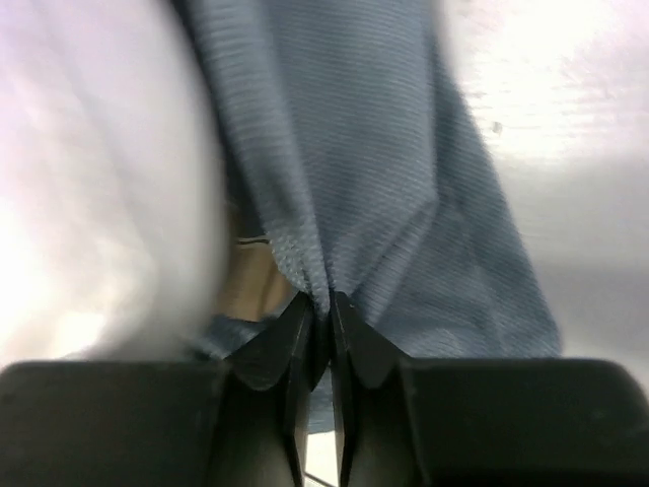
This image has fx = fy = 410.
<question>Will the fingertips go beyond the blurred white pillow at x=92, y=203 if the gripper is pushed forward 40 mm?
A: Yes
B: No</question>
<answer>A: Yes</answer>
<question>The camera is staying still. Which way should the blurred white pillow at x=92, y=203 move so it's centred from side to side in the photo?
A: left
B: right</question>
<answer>B: right</answer>
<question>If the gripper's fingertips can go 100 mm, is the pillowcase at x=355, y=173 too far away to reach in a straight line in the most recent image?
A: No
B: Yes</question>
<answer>A: No</answer>
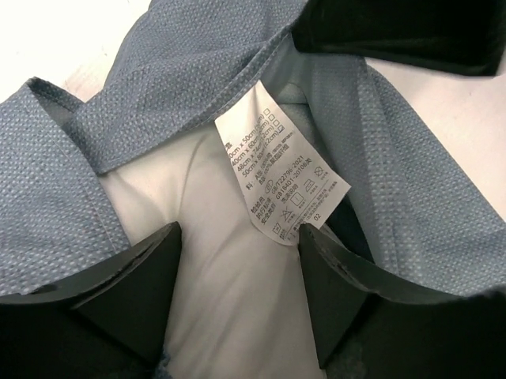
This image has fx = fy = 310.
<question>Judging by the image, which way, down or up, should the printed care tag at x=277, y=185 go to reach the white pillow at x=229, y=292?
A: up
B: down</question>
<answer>B: down</answer>
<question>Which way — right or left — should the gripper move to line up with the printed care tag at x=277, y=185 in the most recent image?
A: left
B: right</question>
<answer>B: right</answer>
